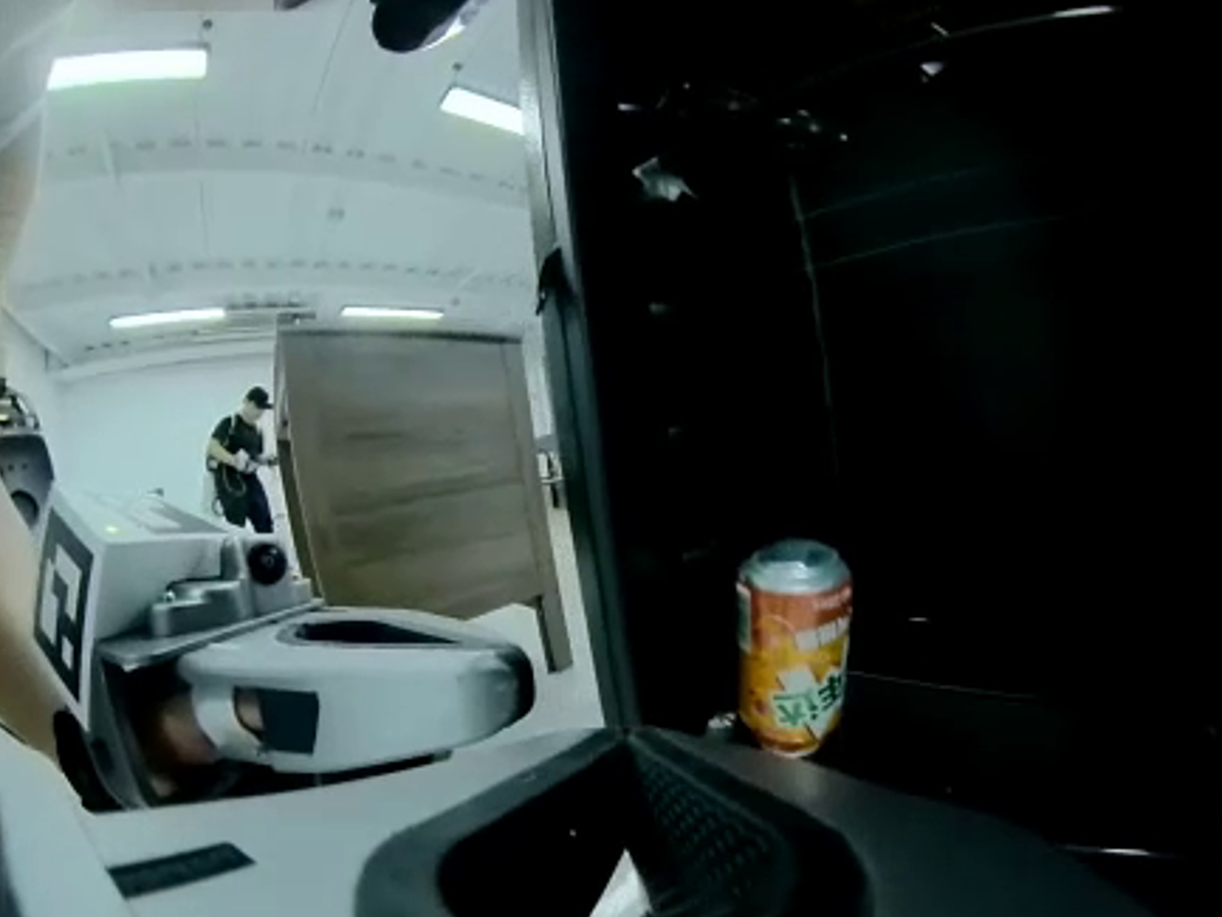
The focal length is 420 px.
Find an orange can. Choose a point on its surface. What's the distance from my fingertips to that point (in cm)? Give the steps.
Where the fingertips would meet: at (605, 713), depth ≈ 10.7 cm
Orange can: at (797, 644), depth ≈ 20.5 cm
Ahead = object depth - fingertip depth = 20.5 - 10.7 = 9.8 cm
Right of the fingertips ≈ 9.1 cm
Down from the fingertips ≈ 1.4 cm
Straight-line distance = √(ahead² + right² + down²) = √(9.8² + 9.1² + 1.4²) = 13.4 cm
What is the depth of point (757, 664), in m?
0.219
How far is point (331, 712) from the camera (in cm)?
8.7
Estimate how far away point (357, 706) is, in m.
0.089
